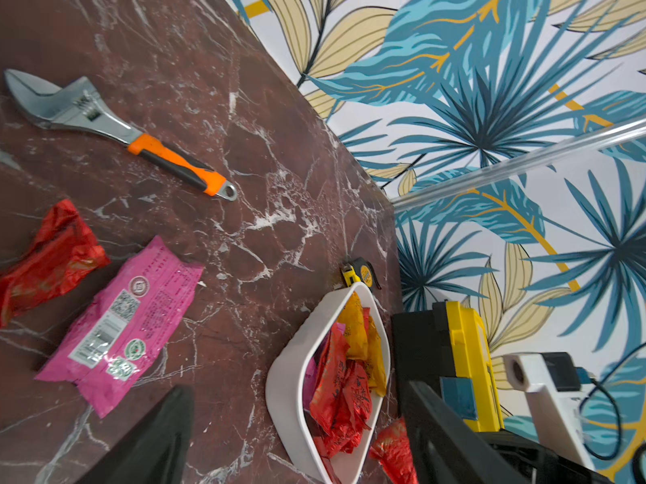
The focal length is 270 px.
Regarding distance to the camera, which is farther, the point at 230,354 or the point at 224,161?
the point at 224,161

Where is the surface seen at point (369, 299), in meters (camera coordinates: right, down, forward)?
(0.076, 0.091, 0.470)

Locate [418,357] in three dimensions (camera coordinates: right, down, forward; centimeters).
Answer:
(20.9, 24.2, 62.8)

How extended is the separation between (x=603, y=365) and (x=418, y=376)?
359mm

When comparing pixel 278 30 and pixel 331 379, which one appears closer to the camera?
pixel 331 379

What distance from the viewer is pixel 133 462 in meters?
0.06

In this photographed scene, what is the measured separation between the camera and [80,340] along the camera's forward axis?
163mm

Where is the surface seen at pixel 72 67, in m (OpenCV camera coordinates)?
(-0.214, -0.139, 0.211)

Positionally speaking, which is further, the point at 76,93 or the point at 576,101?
the point at 576,101

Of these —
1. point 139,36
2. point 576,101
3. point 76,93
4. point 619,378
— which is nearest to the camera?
point 76,93

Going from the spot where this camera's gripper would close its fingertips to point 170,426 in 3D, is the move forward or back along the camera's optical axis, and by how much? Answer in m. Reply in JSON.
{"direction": "back", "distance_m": 0.020}

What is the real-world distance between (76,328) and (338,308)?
0.915 feet

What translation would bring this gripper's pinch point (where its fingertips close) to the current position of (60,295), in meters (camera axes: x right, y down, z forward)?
(-0.170, -0.016, 0.074)

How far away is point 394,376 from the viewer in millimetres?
647

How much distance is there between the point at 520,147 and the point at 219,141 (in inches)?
30.90

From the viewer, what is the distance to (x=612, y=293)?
63.3 cm

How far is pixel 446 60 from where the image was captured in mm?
551

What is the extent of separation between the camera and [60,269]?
0.546ft

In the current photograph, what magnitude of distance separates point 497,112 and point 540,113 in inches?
3.87

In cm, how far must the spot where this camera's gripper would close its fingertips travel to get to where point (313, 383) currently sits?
24.3

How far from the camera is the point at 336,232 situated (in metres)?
0.55

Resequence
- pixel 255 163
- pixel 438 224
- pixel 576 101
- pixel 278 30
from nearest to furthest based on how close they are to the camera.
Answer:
pixel 255 163, pixel 278 30, pixel 576 101, pixel 438 224

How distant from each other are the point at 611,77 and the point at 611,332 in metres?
0.48

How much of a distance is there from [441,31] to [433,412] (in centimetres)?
60.5

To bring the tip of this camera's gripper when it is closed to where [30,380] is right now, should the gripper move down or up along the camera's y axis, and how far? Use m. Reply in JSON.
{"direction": "down", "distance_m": 0.034}

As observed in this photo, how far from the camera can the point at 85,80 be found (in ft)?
0.68

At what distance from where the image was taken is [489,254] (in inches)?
30.73
